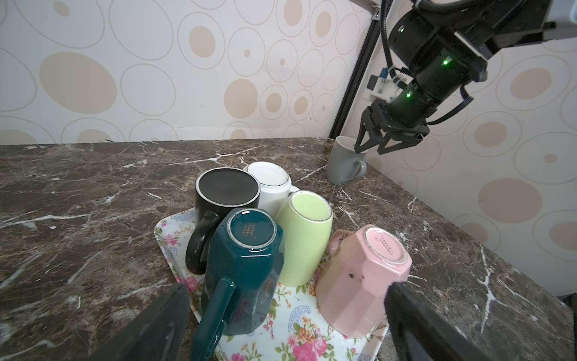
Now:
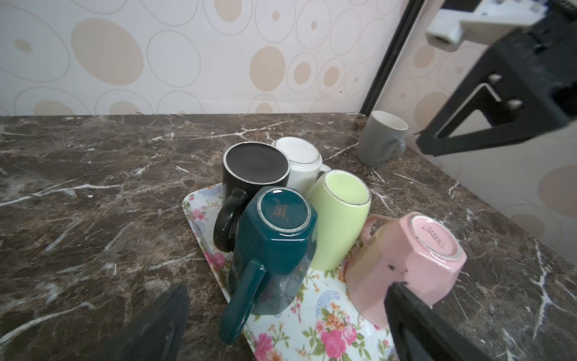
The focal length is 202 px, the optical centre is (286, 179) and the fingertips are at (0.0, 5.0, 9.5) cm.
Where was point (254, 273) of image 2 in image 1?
[224, 290]
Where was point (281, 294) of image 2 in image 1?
[253, 312]
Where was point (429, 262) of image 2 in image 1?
[380, 267]
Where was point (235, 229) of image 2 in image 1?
[207, 251]
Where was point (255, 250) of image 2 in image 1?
[225, 268]
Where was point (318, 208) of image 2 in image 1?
[284, 226]
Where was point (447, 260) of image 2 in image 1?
[396, 265]
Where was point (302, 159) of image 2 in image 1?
[272, 181]
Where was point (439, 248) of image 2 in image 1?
[388, 254]
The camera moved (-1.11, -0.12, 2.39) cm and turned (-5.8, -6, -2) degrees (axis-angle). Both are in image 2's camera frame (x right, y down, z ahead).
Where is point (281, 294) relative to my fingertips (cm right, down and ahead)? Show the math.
Match in image 1: (253, 312)
Lens distortion: small, but non-square pixels can throw off triangulation
Estimated depth ≈ 18.7 cm
Right of the camera ≈ -0.4 cm
Down from the camera ≈ 10.0 cm
Offset = (right, down, depth) - fingertips = (-0.4, 10.0, 18.7) - (0.0, 5.0, 9.5) = (-0.4, 5.0, 9.2) cm
Between the fingers? no
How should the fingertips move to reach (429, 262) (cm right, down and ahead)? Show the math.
Match in image 1: (380, 267)
Lens distortion: small
With the camera's turn undone = (380, 267) rotated by (5.8, 6, 2) degrees = (400, 251)
Disparity in x = 400 - 429 = -29 px
Pixels from centre = 400 - 286 = 114 px
Depth = (focal length · move right - pixels from centre · move ahead) / disparity = (202 · (-1.11) - 114 · 2.39) / (-29) = (-224.22 - 272.46) / (-29) = -496.68 / (-29) = 17.1 cm
Right of the camera ≈ 12.2 cm
Down from the camera ≈ 6.6 cm
Offset = (right, down, depth) - fingertips = (12.2, 6.6, 17.1) - (0.0, 5.0, 9.5) = (12.2, 1.6, 7.6) cm
Between the fingers? no
